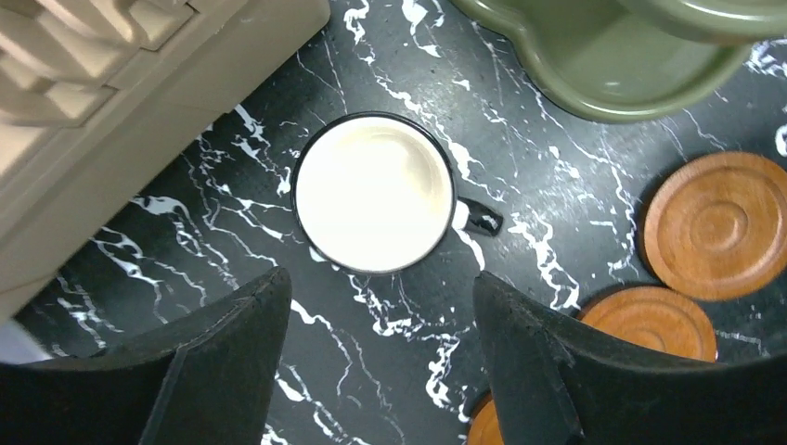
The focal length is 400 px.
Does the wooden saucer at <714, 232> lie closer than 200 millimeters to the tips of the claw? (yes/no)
No.
